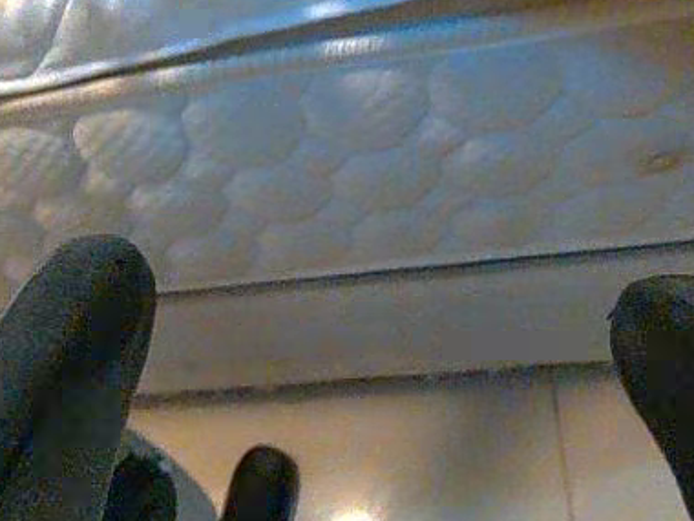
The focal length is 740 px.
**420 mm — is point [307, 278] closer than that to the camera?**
no

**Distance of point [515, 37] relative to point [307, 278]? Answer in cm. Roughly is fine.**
I get 27 cm.

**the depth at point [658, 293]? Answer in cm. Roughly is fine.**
Depth: 9 cm.

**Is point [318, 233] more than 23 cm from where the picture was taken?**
yes

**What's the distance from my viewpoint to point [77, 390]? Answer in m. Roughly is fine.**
0.07 m from the camera.

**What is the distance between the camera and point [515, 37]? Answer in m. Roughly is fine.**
About 0.35 m from the camera.

